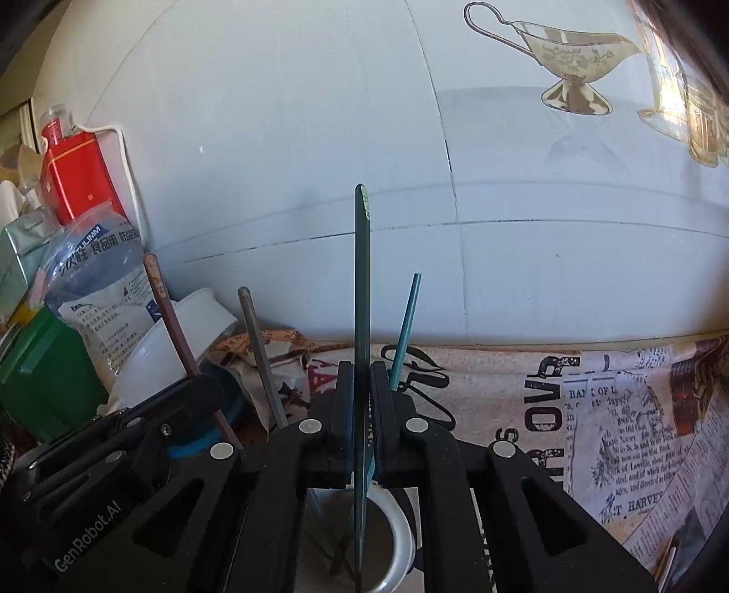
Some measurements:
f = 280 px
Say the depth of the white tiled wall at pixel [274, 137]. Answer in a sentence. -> Along the camera's viewing axis, the white tiled wall at pixel [274, 137] is 19 cm out.
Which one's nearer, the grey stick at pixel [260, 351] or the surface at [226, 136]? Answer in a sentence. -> Looking at the grey stick at pixel [260, 351] and the surface at [226, 136], the camera sits closer to the grey stick at pixel [260, 351].
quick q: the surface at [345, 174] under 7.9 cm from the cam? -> No
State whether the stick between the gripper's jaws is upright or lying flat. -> Upright
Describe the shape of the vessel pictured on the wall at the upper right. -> It is boat-shaped, with a pouring lip, a looped handle and a flared foot.
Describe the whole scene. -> A black gripper holds a thin dark stick above a white container, with other sticks standing nearby. Behind it are a pale wall with pictures of vessels and a cloth printed with newspaper-style text. Assorted items, including a red container, a plastic bag and something green, are piled on the left.
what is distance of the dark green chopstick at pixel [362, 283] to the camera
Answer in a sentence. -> Looking through the camera, the dark green chopstick at pixel [362, 283] is about 12 cm away.
